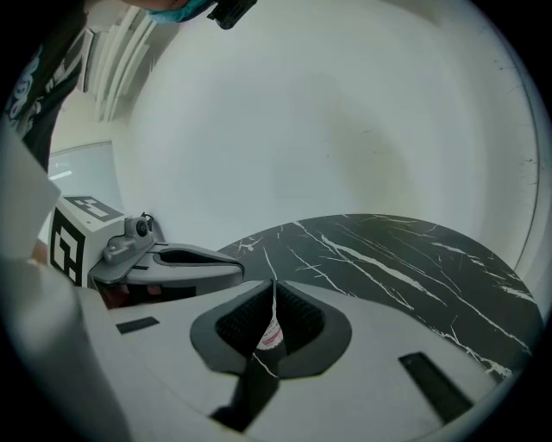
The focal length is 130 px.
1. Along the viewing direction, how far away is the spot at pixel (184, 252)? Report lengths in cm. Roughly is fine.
13 cm
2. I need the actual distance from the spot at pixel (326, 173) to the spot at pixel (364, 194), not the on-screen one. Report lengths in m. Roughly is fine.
0.16 m
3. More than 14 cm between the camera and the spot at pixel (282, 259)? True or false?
true
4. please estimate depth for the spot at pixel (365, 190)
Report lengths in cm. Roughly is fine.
40 cm
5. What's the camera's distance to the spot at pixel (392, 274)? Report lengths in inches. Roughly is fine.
6 in
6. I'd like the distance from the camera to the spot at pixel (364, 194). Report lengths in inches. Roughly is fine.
16 in
